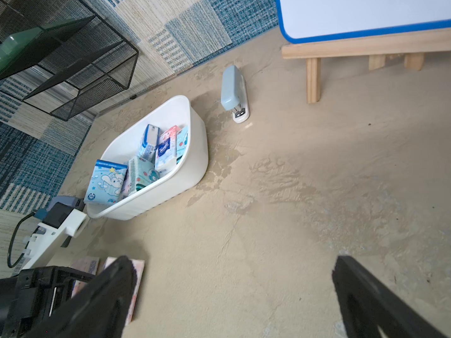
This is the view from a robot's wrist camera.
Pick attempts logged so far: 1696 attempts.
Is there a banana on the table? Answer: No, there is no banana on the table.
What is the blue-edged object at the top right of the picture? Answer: A small whiteboard
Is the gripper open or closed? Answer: Open
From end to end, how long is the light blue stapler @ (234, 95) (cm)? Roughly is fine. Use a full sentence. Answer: Tip to tip, the light blue stapler @ (234, 95) measures about 10 cm.
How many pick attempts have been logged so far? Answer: 1696 attempts have been logged so far.
